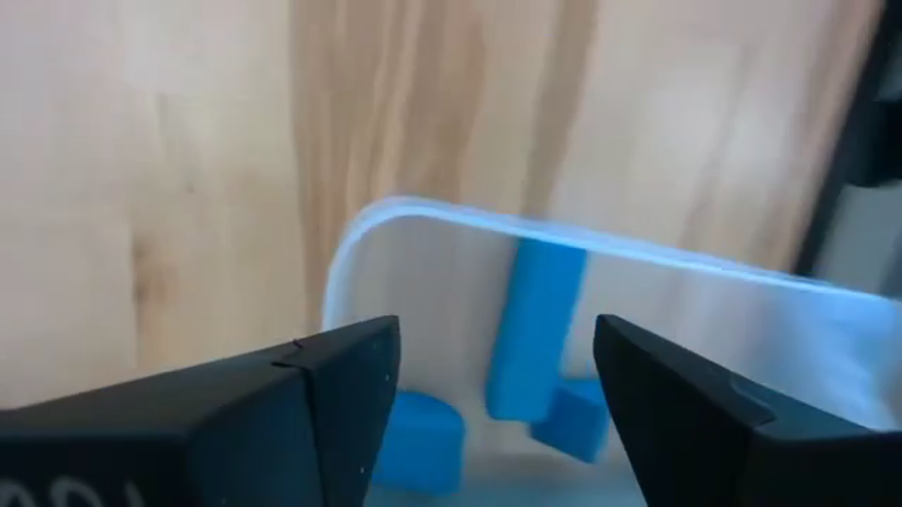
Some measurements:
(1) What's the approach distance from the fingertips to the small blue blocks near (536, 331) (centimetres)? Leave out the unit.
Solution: 6.9
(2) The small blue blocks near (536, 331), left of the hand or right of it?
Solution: right
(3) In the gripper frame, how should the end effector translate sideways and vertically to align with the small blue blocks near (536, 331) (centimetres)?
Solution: right: 2.3, down: 3.6
